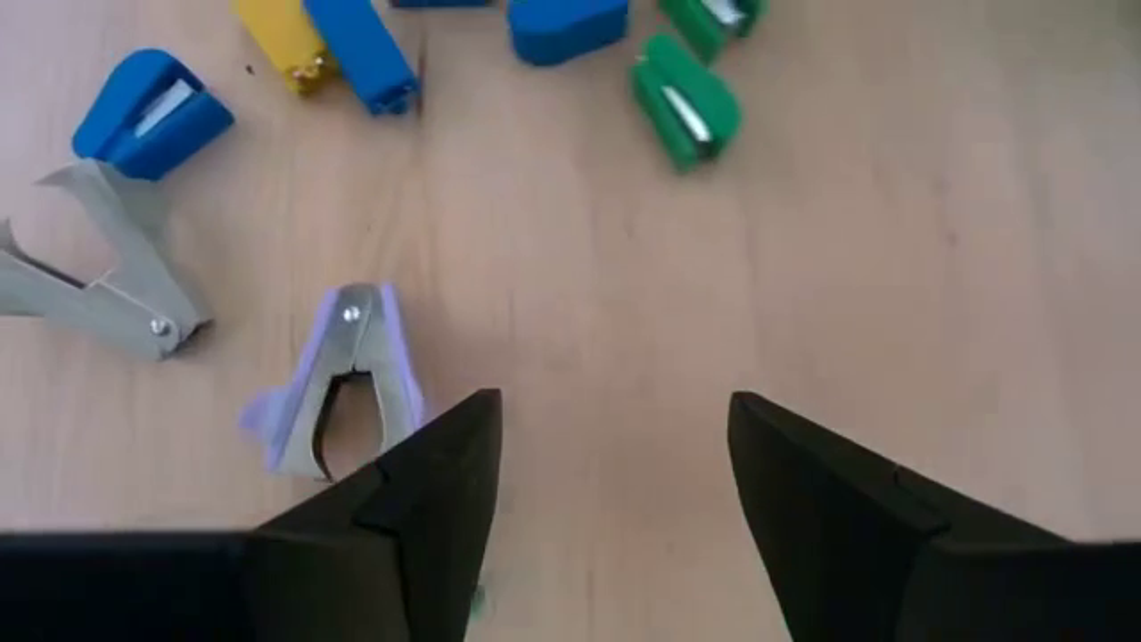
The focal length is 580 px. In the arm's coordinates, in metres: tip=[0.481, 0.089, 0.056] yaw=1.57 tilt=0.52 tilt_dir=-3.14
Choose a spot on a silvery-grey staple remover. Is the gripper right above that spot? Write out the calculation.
Silvery-grey staple remover: at (136, 309)
Spot straight below the gripper: (604, 419)
Offset right in the picture: about -0.129 m
Offset up in the picture: about 0.029 m
Picture right, in the arm's axes = (cos(yaw), sin(yaw)) = (cos(1.57), sin(1.57)) = (0.001, 1.000)
Picture up, in the arm's axes = (-sin(yaw), cos(yaw)) = (-1.000, 0.001)
Move = offset right * picture right + offset up * picture up = -0.129 * (0.001, 1.000) + 0.029 * (-1.000, 0.001) = (-0.029, -0.129) m
New position = tip + move = (0.481, 0.089) + (-0.029, -0.129) = (0.452, -0.040) m
Distance to move = sqrt((-0.029)^2 + (-0.129)^2) = 0.132 m
Lined up (within 0.02 m)? 0.132 >= 0.02, so no
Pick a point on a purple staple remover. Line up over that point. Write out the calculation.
Purple staple remover: at (353, 346)
Spot straight below the gripper: (604, 419)
Offset right in the picture: about -0.070 m
Offset up in the picture: about 0.019 m
Picture right, in the arm's axes = (cos(yaw), sin(yaw)) = (cos(1.57), sin(1.57)) = (0.001, 1.000)
Picture up, in the arm's axes = (-sin(yaw), cos(yaw)) = (-1.000, 0.001)
Move = offset right * picture right + offset up * picture up = -0.070 * (0.001, 1.000) + 0.019 * (-1.000, 0.001) = (-0.019, -0.070) m
New position = tip + move = (0.481, 0.089) + (-0.019, -0.070) = (0.462, 0.019) m
Distance to move = sqrt((-0.019)^2 + (-0.070)^2) = 0.073 m
Lined up before the move (within 0.02 m)? 0.073 >= 0.02, so no
